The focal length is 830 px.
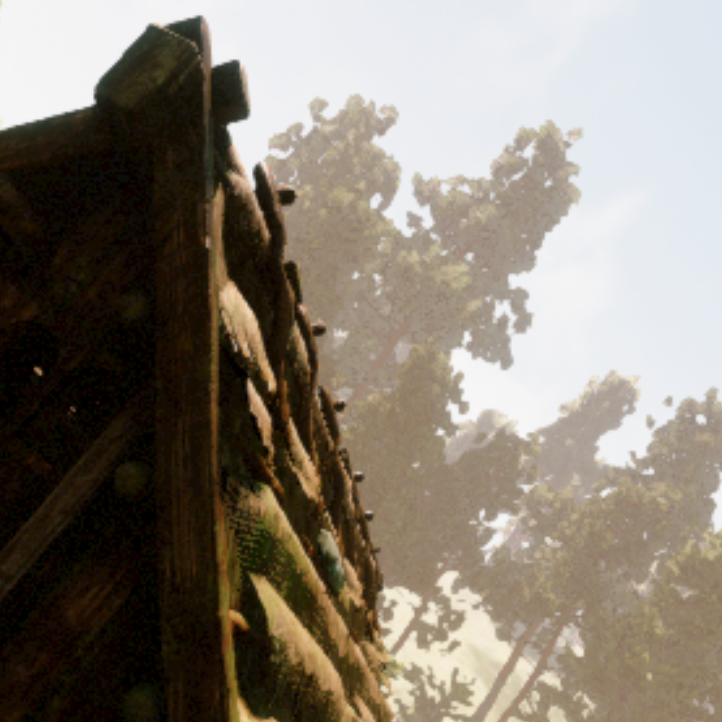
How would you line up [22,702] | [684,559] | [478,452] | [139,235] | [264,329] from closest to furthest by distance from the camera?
[22,702] < [139,235] < [264,329] < [684,559] < [478,452]

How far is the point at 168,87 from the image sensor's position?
5.24 metres

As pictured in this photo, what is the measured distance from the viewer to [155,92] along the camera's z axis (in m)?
5.18

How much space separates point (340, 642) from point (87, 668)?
355 centimetres

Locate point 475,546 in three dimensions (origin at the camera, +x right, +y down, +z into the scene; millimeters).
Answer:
(9040, 15046, 67044)

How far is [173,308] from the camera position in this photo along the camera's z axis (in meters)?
4.78

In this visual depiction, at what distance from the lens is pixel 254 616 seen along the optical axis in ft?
15.1

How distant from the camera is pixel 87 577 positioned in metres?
4.63

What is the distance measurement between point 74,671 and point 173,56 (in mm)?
3615

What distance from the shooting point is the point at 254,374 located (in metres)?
5.40

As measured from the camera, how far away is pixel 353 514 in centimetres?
1157

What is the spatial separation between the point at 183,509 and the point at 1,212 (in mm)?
2566

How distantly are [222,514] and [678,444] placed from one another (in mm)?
79669

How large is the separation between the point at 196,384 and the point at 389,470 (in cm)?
5987

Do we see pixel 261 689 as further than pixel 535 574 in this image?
No

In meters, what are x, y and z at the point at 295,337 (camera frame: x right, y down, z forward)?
(-0.60, -0.16, 7.51)

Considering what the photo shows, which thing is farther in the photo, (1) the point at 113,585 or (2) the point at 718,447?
(2) the point at 718,447

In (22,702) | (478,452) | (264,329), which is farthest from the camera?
(478,452)

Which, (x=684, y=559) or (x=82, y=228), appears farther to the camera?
(x=684, y=559)

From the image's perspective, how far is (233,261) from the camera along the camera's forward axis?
5906mm

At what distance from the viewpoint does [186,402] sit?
4.48 metres

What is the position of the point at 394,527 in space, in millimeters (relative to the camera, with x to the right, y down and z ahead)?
(2391, 12315, 60521)

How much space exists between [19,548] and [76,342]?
4.72ft
